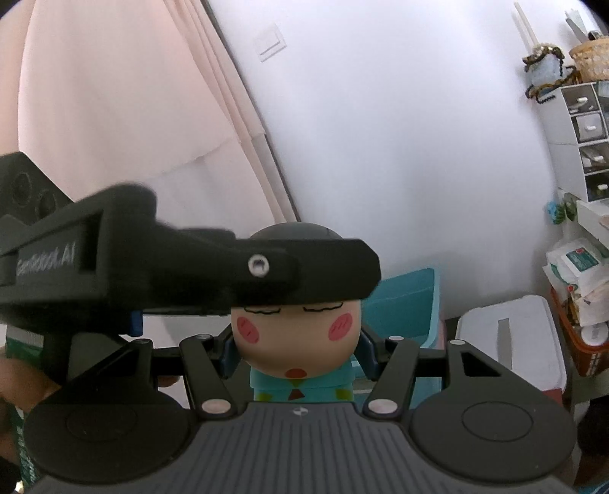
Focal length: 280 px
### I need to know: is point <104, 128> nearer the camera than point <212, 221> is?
yes

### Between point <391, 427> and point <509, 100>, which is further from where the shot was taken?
point <509, 100>

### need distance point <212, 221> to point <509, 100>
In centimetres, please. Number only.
69.5

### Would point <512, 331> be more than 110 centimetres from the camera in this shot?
no

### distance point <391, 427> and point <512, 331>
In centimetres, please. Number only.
59.2

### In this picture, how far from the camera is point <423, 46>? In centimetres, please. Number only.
43.6

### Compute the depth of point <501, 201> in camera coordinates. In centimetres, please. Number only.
49.0

